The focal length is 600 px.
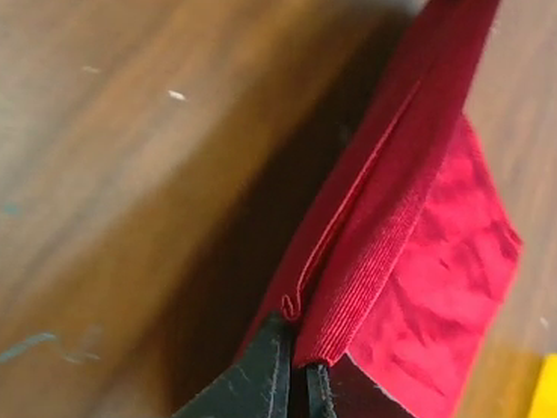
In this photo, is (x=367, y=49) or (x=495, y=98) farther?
(x=495, y=98)

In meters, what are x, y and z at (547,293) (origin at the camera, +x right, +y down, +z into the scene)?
(0.206, 0.065, 0.444)

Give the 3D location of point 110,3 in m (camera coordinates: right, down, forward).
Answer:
(-0.049, -0.060, 0.181)

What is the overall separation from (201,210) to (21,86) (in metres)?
0.068

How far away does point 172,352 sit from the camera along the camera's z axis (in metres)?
0.194

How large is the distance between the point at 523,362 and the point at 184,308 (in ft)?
1.007

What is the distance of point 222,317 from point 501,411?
26.3 cm

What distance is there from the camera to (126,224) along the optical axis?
182 mm

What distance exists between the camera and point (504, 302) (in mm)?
385

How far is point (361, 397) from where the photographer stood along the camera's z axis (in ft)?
0.293

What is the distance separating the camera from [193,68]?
7.96 inches

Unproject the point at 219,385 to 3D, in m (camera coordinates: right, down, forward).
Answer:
(-0.010, 0.029, 0.095)

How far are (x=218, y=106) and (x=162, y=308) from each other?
0.072 metres

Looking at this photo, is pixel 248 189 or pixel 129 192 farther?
pixel 248 189

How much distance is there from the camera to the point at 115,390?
17.8 cm

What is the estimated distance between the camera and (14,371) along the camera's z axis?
0.157m

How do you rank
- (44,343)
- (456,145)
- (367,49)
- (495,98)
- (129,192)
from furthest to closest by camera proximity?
(495,98) > (456,145) > (367,49) > (129,192) > (44,343)

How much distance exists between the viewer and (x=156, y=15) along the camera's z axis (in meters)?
0.192

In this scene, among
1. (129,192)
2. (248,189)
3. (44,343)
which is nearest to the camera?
(44,343)

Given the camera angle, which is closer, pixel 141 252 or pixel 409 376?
pixel 141 252

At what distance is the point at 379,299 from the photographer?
27.0 cm

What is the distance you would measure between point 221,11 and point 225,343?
116mm

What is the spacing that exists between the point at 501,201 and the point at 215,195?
0.242 m
